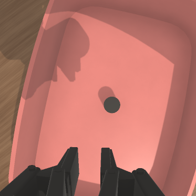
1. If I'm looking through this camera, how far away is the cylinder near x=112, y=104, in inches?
9.6in.
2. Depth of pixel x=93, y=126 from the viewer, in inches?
10.6in.
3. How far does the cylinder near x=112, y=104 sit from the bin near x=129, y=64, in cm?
7.0cm.
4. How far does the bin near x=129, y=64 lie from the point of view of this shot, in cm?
27.1cm.
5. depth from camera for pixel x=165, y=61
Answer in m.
0.269m.
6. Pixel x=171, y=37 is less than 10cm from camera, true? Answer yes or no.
No.
